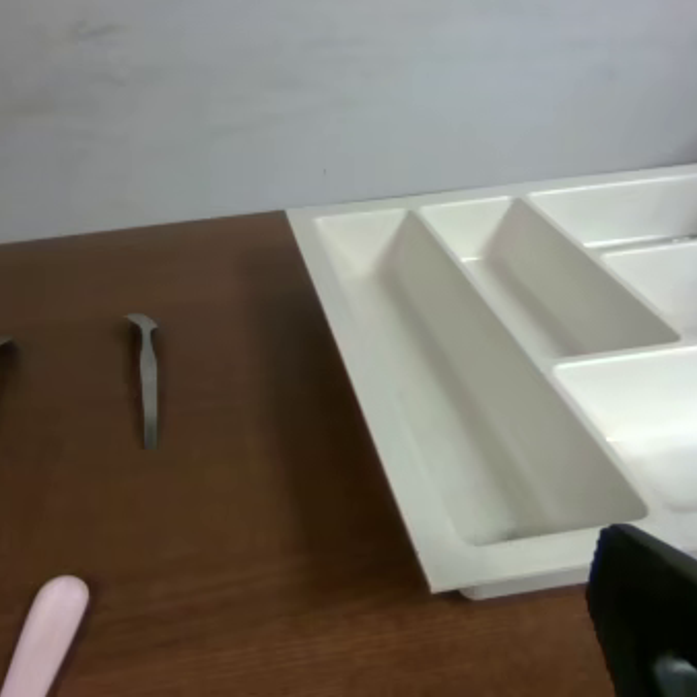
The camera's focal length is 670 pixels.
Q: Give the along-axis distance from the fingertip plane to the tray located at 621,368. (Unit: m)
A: 0.21 m
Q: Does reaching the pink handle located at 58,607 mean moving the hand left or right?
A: left
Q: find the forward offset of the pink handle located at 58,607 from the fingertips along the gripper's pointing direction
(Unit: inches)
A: 5 in
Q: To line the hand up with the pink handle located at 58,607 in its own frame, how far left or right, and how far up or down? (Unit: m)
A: left by 0.09 m and down by 0.15 m
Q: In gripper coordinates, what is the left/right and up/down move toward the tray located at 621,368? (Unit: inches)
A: right by 7 in and down by 4 in
